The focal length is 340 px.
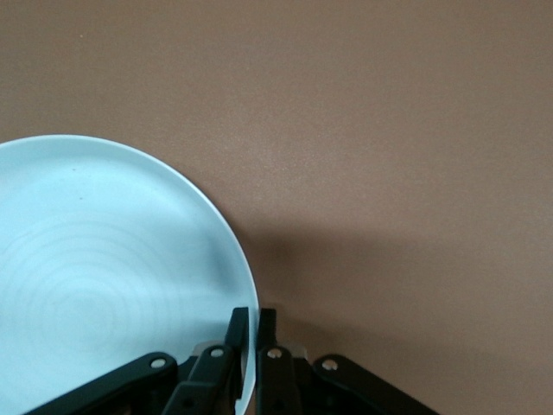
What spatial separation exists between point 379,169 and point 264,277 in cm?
8.3

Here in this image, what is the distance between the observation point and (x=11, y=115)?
0.569 ft

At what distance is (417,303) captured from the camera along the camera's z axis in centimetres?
17.5

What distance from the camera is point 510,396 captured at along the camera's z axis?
0.176 metres

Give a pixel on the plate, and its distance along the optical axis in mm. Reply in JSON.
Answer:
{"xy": [96, 277], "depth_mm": 172}

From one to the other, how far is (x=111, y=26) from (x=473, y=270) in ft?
0.753

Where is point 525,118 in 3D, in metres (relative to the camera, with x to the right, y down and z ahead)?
(0.131, -0.048, 0.175)

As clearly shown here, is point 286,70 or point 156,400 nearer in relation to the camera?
point 156,400

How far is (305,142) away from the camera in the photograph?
17.4 cm

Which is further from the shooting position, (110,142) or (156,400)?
(110,142)

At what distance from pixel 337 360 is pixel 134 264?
114mm

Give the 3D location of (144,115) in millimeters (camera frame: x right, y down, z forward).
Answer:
(-70, -49, 174)

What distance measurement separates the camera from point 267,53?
0.174m

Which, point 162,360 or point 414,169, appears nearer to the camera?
point 162,360

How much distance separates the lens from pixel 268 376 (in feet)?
0.341

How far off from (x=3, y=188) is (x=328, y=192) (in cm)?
16.4

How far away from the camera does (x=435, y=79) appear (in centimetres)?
17.5

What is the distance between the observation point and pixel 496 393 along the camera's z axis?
0.176 meters
